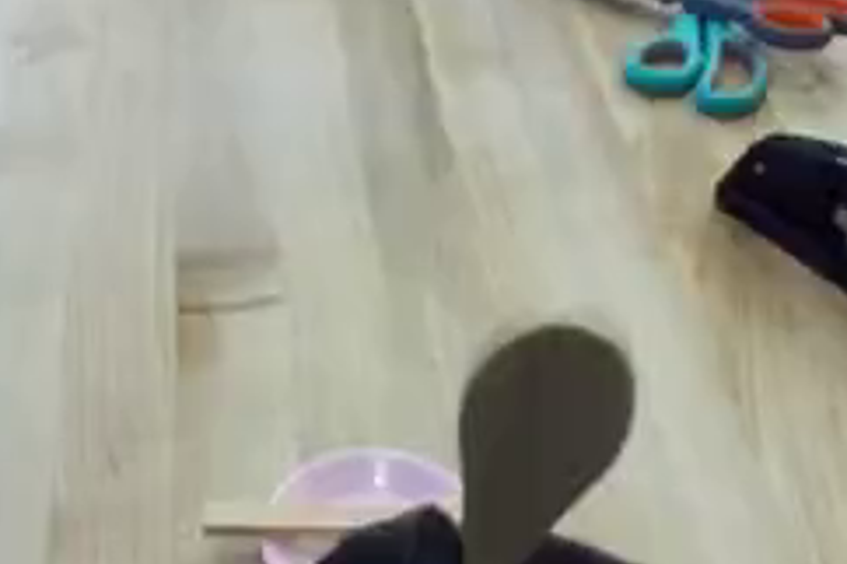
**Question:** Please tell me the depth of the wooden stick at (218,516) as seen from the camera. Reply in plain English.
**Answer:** Seen from the camera, the wooden stick at (218,516) lies at a depth of 45.0 cm.

